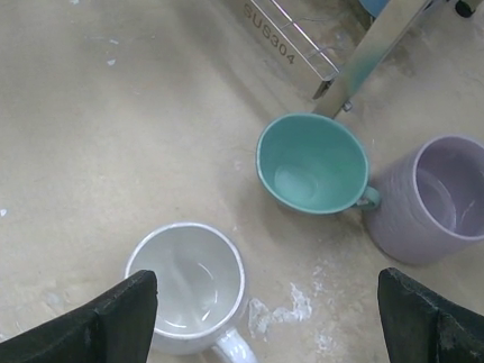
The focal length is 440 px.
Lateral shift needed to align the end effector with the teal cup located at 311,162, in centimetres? 4 centimetres right
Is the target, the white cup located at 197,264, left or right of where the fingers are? left
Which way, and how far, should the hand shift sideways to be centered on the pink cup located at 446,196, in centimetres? 17 centimetres right
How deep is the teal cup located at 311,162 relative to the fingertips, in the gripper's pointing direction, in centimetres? 22 centimetres
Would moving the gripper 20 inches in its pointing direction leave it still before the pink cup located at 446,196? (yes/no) no
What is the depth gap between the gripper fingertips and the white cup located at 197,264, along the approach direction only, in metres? 0.12 metres
